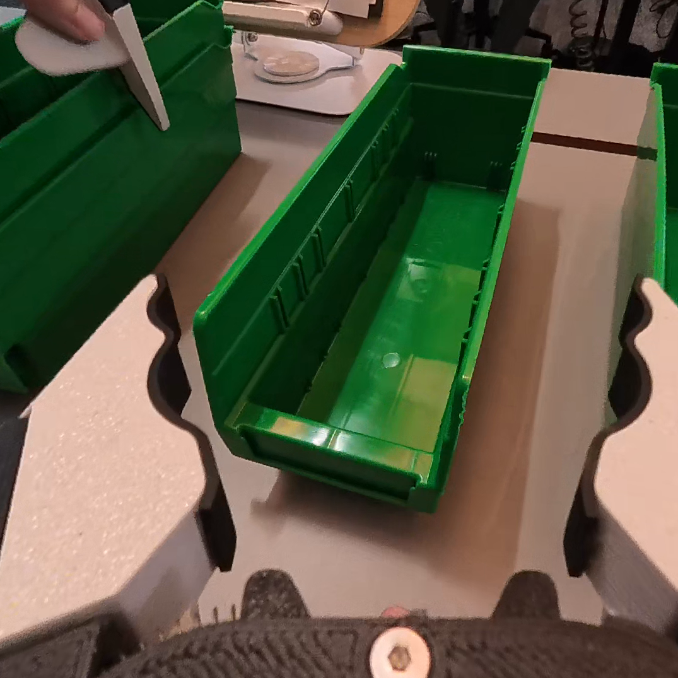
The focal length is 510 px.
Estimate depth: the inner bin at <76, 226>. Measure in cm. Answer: 28.6 cm
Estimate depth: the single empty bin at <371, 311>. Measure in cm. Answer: 32.6 cm
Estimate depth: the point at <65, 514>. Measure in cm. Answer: 7.4 cm
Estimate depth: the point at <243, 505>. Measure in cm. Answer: 25.6 cm
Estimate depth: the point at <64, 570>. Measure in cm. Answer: 6.8 cm
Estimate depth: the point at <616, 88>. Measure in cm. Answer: 50.3 cm
